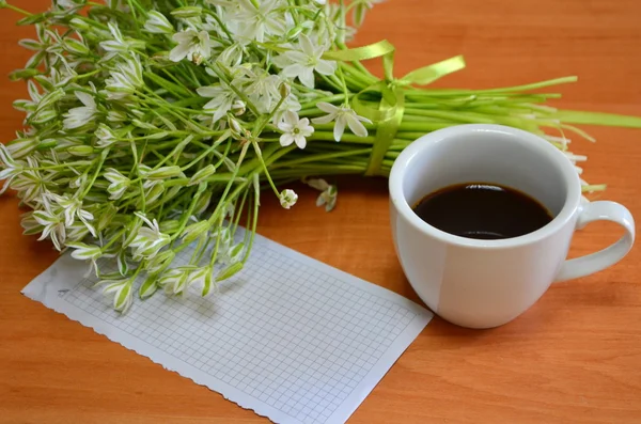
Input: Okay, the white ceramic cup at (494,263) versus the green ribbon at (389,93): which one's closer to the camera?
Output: The closer one is the white ceramic cup.
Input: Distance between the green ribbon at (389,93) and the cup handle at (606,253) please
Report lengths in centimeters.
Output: Estimated: 13.3 centimeters.
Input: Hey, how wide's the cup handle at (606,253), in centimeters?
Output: Looks like 2.5 centimeters.
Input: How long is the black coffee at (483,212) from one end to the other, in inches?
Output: Roughly 2.4 inches at its longest.
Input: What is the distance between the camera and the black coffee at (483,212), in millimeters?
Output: Roughly 575 millimeters from the viewpoint.
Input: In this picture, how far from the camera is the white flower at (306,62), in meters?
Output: About 0.573 meters from the camera.
